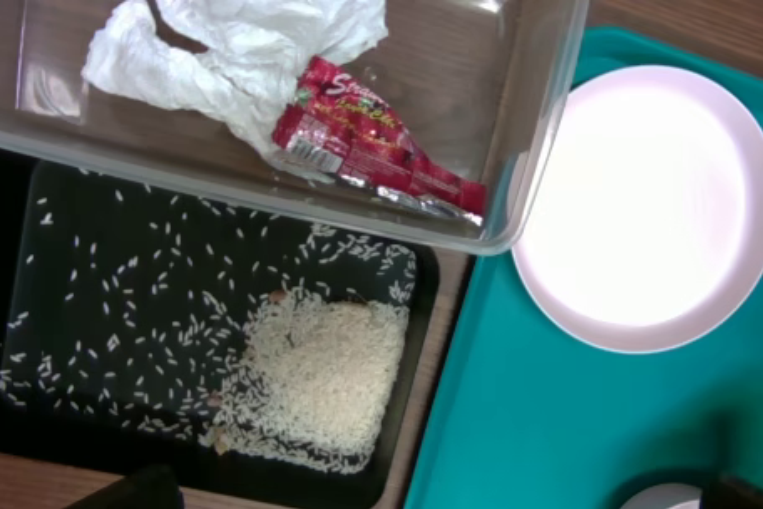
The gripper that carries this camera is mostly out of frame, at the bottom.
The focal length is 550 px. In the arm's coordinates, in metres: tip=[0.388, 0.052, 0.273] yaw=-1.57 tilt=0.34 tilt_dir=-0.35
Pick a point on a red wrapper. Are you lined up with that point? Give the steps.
Red wrapper: at (375, 143)
Going straight down, the gripper lands at: (393, 296)
Offset right in the image ~ -0.011 m
Offset up in the image ~ 0.096 m
Image right, in the arm's axes = (cos(yaw), sin(yaw)) = (cos(-1.57), sin(-1.57)) = (0.001, -1.000)
Image up, in the arm's axes = (-sin(yaw), cos(yaw)) = (1.000, 0.001)
Move = offset right * image right + offset up * image up = -0.011 * (0.001, -1.000) + 0.096 * (1.000, 0.001) = (0.096, 0.011) m
Goal = tip + move = (0.388, 0.052) + (0.096, 0.011) = (0.484, 0.063) m
Length of the move = sqrt(0.096**2 + 0.011**2) = 0.097 m
Lined up (within 0.02 m)? 0.097 >= 0.02, so no
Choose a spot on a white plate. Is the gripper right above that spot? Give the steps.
White plate: at (648, 211)
Going straight down, the gripper lands at: (393, 296)
Offset right in the image ~ 0.174 m
Offset up in the image ~ 0.059 m
Image right, in the arm's axes = (cos(yaw), sin(yaw)) = (cos(-1.57), sin(-1.57)) = (0.001, -1.000)
Image up, in the arm's axes = (-sin(yaw), cos(yaw)) = (1.000, 0.001)
Move = offset right * image right + offset up * image up = 0.174 * (0.001, -1.000) + 0.059 * (1.000, 0.001) = (0.059, -0.174) m
Goal = tip + move = (0.388, 0.052) + (0.059, -0.174) = (0.447, -0.122) m
Length of the move = sqrt(0.059**2 + (-0.174)**2) = 0.184 m
Lined up (within 0.02 m)? 0.184 >= 0.02, so no
